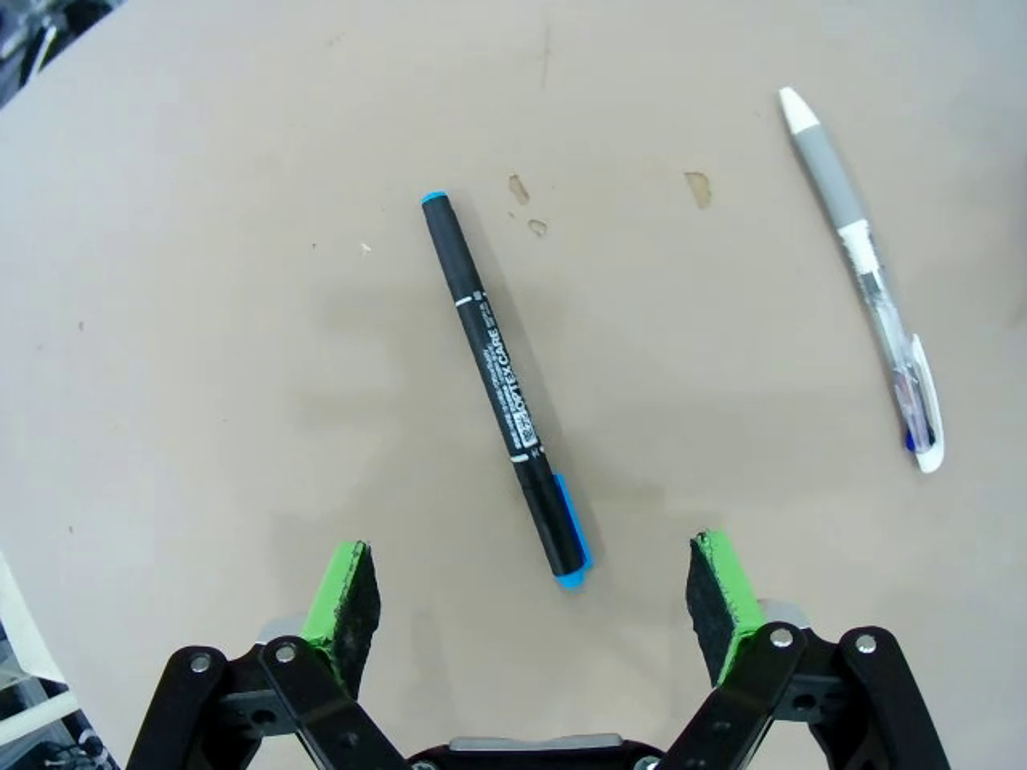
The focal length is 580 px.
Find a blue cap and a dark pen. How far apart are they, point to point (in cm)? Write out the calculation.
Blue cap: pixel (572, 581), depth ≈ 18.3 cm
Dark pen: pixel (551, 506), depth ≈ 18.0 cm
Difference across the image ≈ 2.7 cm
Depth difference = 18.3 - 18.0 = 0.3 cm
Total distance = √(difference across the image² + depth difference²) = √(2.7² + 0.3²) = 2.7 cm
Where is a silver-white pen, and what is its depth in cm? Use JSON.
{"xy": [910, 372], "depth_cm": 16.8}
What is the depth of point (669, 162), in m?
0.176
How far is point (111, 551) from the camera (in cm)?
20.7
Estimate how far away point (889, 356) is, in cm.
17.1
